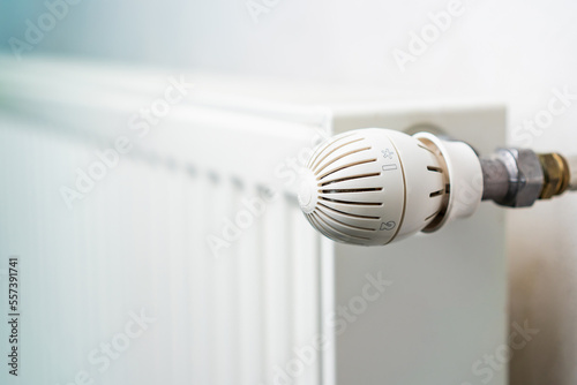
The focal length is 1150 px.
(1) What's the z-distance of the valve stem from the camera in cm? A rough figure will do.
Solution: 57 centimeters
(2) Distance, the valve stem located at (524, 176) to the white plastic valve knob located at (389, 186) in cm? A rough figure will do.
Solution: 11 centimeters
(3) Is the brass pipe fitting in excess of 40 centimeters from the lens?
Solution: yes
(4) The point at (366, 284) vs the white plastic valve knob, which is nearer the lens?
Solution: the white plastic valve knob
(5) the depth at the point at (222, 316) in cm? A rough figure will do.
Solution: 75 centimeters
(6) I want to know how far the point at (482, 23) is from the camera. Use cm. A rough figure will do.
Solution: 73 centimeters
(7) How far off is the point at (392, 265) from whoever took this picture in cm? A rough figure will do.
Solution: 62 centimeters
